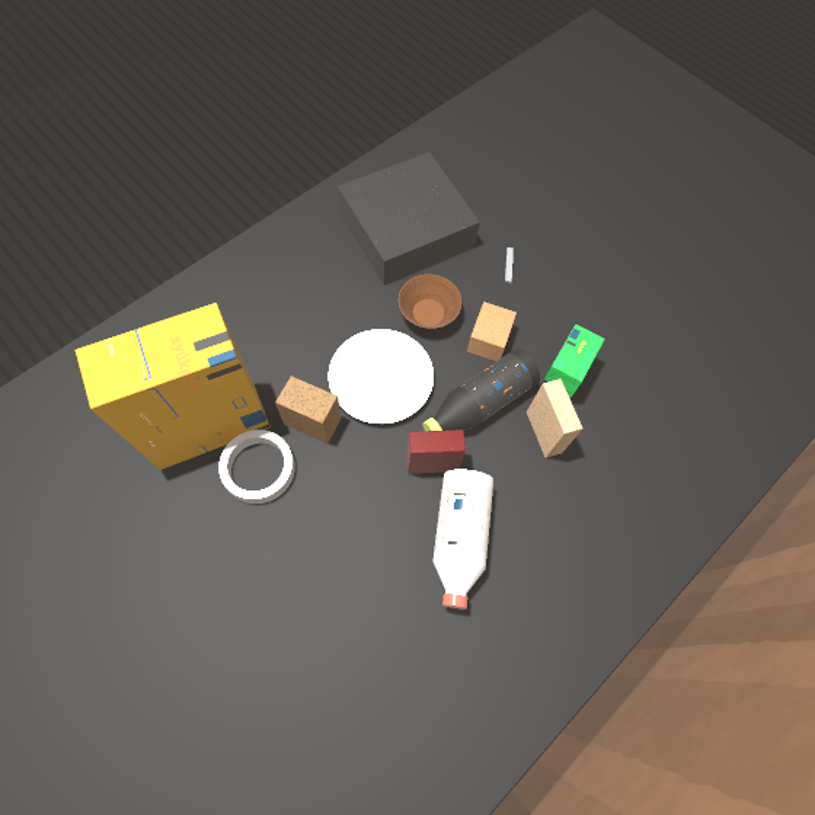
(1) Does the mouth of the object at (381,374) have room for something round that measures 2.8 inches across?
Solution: yes
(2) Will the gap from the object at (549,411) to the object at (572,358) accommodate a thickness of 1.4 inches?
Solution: no
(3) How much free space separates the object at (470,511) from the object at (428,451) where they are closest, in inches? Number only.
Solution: 0.5
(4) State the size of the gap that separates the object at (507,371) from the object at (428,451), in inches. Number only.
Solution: 0.3
